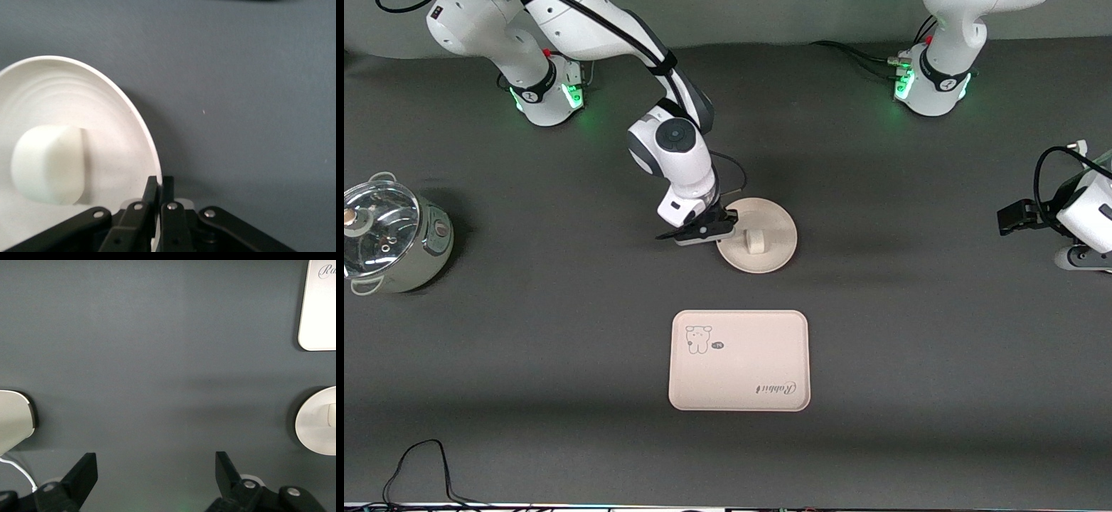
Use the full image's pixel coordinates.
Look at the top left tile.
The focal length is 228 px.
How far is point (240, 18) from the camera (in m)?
0.198
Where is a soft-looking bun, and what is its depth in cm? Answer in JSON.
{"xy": [50, 165], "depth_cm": 14.8}
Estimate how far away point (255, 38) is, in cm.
19.6
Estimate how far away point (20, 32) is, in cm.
22.0
